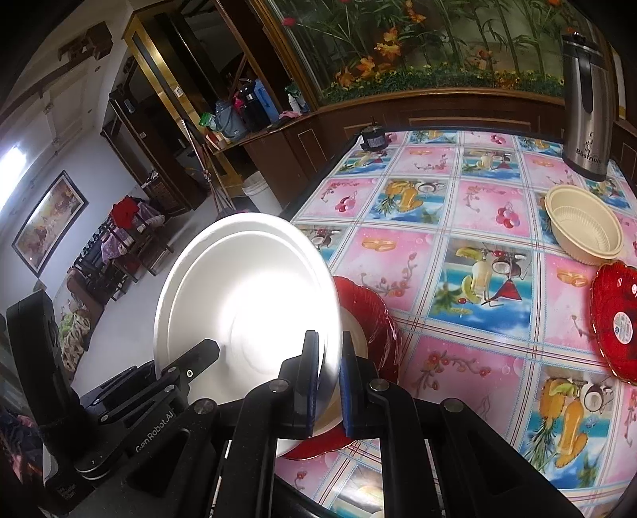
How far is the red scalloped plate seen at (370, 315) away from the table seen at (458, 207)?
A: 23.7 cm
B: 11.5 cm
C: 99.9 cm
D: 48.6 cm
A
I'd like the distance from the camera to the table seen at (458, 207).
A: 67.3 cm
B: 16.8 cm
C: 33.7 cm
C
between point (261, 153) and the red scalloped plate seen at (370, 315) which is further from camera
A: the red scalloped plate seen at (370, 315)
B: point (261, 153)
B
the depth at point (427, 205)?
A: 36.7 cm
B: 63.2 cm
A
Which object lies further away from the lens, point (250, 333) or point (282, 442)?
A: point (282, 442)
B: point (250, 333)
B
